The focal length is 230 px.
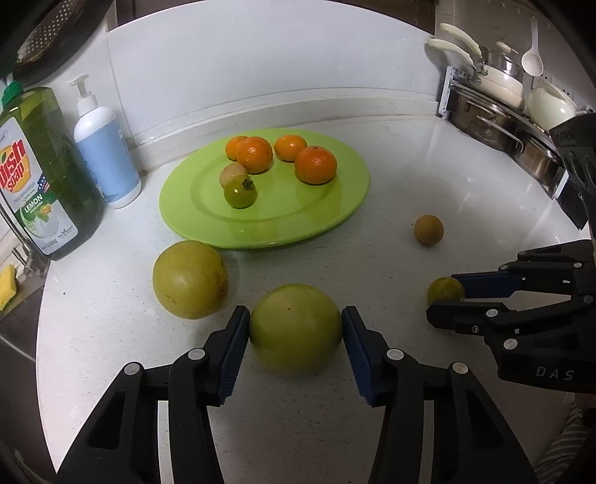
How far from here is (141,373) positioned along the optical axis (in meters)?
0.061

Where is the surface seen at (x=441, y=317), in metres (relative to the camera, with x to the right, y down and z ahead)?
(0.090, 0.039, 0.115)

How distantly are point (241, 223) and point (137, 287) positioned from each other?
4.23 inches

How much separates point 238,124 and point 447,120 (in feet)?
1.885

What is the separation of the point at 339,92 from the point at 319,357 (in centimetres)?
43.8

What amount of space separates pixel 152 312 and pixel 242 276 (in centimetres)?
7.7

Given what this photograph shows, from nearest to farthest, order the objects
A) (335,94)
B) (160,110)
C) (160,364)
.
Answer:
(160,364) → (160,110) → (335,94)

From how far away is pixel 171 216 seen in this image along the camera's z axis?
7.18 inches

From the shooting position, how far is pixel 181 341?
13.1cm

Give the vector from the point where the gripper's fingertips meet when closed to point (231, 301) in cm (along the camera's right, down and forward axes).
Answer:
(-4.4, -0.1, 2.1)

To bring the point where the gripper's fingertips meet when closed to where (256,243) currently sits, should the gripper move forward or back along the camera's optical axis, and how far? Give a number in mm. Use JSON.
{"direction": "forward", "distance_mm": 29}

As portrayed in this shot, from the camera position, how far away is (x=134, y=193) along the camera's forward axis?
0.771 ft

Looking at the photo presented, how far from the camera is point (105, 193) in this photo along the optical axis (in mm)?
205

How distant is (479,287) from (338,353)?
110 mm

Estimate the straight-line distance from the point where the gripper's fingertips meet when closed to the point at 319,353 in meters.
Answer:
0.036

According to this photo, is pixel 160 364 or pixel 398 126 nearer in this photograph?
pixel 160 364

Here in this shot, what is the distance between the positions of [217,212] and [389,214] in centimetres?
16.2

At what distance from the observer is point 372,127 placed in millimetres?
357

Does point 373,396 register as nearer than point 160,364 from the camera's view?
Yes

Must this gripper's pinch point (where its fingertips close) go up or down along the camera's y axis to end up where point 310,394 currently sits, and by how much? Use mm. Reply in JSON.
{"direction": "down", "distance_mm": 45}

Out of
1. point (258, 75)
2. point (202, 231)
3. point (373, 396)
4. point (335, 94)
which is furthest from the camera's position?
point (335, 94)

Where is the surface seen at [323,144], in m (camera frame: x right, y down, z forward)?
(0.035, -0.136, 0.262)

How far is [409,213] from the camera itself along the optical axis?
0.204 m

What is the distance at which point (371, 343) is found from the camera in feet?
0.279

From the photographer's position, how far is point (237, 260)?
173mm

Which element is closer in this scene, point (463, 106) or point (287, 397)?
point (287, 397)

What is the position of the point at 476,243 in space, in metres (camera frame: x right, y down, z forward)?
(0.182, -0.009, 0.177)
